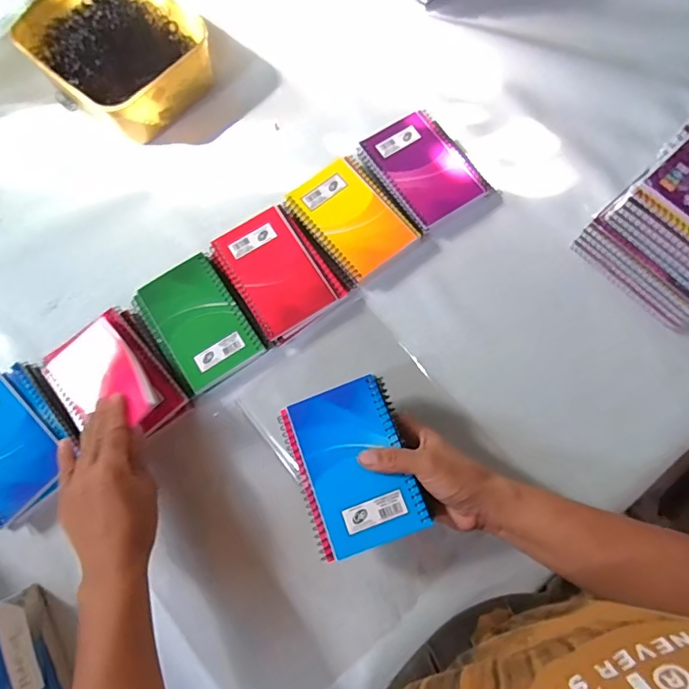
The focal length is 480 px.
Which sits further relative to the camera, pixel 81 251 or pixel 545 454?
pixel 81 251

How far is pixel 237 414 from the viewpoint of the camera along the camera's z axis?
0.48 meters

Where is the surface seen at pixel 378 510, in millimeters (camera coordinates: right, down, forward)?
(28, 133, 384)

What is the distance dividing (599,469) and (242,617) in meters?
0.36

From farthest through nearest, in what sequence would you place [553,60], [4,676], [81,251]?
1. [553,60]
2. [81,251]
3. [4,676]

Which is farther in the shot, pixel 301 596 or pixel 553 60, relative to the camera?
pixel 553 60

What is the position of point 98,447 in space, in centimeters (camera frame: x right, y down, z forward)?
(-20.4, 8.5, 39.4)

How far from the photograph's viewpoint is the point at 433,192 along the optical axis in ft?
1.70

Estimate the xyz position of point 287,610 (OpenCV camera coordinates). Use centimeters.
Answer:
(-5.1, 23.9, 43.1)

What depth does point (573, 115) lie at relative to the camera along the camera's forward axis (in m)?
0.57

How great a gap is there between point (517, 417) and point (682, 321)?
18.6 centimetres

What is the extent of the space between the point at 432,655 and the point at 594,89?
2.123 ft

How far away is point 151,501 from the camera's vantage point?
0.40 metres

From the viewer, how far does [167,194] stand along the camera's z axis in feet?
1.79

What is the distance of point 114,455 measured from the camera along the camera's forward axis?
1.266 ft

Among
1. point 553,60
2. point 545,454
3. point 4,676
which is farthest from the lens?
point 553,60

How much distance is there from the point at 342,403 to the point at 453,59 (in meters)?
0.47

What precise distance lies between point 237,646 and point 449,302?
1.253ft

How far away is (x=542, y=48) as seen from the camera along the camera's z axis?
60.9 centimetres

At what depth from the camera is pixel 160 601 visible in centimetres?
42.8

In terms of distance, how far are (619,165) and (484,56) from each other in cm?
21.1

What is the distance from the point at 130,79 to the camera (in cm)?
54.0

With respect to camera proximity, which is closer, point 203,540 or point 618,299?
point 203,540
